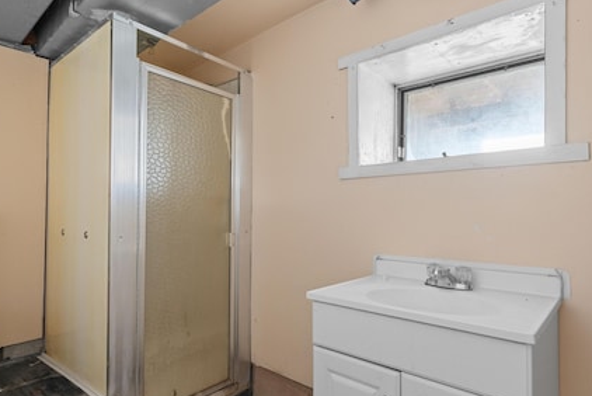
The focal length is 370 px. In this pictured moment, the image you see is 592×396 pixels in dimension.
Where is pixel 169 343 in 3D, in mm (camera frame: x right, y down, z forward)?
(-623, 711, 1768)

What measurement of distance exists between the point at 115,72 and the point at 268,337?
1.52 m

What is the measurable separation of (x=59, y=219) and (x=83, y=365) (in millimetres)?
780

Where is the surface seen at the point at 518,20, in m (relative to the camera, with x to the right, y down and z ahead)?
(0.79, -0.63, 1.33)

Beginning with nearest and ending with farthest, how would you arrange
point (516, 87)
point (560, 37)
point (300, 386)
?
point (560, 37) < point (516, 87) < point (300, 386)

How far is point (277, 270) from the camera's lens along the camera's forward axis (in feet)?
6.59

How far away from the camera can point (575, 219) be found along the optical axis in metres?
1.16

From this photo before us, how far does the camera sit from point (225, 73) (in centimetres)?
226

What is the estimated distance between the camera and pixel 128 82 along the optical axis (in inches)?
64.7

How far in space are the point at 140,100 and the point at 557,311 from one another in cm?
182

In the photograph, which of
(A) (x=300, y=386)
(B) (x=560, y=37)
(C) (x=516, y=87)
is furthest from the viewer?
(A) (x=300, y=386)

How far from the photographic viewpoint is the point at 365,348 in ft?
3.75

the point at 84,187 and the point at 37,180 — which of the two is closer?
the point at 84,187

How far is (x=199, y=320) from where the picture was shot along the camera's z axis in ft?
6.26

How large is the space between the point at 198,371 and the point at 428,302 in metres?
1.25

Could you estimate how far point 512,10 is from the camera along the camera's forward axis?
4.24ft

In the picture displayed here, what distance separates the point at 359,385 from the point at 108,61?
165cm

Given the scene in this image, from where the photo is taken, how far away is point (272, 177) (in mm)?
2045

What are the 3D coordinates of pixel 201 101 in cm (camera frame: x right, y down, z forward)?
(-51, -51, 196)

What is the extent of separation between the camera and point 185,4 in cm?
166

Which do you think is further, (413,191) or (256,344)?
(256,344)

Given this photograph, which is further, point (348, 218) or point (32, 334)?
point (32, 334)

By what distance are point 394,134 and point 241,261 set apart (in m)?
1.09
